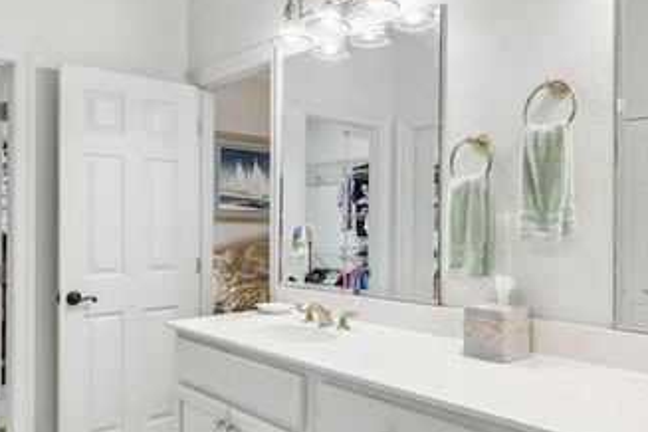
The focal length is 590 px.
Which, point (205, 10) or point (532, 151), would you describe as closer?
point (532, 151)

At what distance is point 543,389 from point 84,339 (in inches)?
91.1

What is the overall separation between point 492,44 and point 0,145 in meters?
2.46

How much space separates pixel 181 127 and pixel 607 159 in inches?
90.3

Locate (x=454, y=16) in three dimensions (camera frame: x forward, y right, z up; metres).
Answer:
(2.06, 0.47, 0.71)

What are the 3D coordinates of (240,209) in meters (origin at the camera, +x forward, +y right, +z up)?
(4.02, -0.57, 0.05)

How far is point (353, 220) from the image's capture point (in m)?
2.49

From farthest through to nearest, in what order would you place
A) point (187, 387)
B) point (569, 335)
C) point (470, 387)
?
point (187, 387) > point (569, 335) > point (470, 387)

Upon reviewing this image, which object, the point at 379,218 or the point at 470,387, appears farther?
the point at 379,218

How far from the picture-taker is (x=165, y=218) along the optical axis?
3.21 metres

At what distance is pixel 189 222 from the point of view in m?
3.32

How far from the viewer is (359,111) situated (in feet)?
8.07

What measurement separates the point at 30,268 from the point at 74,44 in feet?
3.83

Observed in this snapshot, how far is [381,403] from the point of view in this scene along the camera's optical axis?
4.91 ft

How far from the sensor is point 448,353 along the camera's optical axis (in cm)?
183

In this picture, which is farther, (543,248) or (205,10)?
(205,10)

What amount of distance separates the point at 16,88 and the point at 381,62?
1.81 m

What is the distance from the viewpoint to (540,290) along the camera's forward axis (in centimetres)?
181

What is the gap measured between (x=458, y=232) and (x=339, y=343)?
55cm

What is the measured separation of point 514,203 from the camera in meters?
1.89

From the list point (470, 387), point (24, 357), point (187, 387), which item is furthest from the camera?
point (24, 357)

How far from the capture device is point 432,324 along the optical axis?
2.09 meters

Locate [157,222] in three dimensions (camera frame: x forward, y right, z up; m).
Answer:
(3.18, -0.89, -0.04)
